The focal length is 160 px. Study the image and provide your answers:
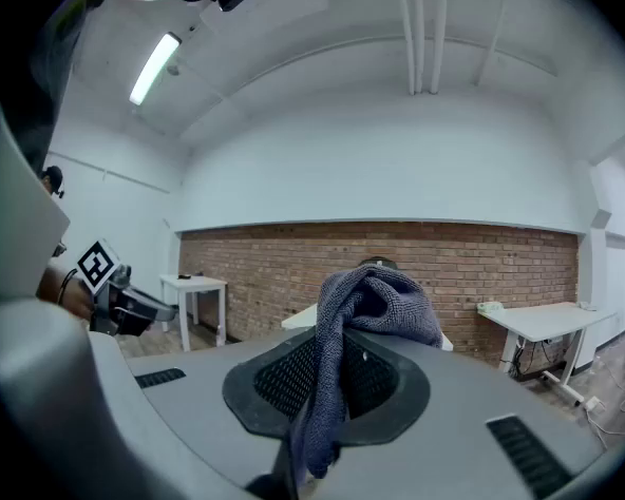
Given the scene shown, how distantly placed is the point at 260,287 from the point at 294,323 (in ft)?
3.212

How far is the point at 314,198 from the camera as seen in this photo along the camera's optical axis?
4.327 feet

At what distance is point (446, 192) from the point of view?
880 millimetres

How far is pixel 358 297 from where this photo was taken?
9.7 cm

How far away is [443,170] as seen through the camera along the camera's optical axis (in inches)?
35.07

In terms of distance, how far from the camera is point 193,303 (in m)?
2.158

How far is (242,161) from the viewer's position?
1.820 m

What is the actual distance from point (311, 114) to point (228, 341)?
9.357 ft

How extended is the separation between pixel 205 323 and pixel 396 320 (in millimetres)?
2809

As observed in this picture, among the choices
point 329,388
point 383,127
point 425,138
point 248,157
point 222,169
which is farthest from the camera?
point 222,169

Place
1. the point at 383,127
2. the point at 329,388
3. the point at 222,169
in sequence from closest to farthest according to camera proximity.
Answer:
1. the point at 329,388
2. the point at 383,127
3. the point at 222,169

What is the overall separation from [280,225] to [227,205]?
0.799 metres

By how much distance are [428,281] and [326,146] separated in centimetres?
144.7

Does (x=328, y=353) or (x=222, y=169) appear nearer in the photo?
(x=328, y=353)

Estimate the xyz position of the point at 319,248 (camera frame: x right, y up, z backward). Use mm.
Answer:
(60, 14, -1403)

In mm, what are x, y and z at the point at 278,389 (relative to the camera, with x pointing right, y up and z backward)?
(-19, -69, -64)

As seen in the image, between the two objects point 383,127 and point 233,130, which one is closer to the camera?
point 383,127

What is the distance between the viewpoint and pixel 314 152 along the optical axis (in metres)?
1.377

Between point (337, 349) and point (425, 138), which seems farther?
point (425, 138)

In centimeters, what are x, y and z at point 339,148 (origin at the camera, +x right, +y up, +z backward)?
(22.4, 91.2, -127.1)

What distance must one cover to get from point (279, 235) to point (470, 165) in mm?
1807

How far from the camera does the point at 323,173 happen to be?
1308mm

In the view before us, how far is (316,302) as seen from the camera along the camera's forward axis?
1.359 meters
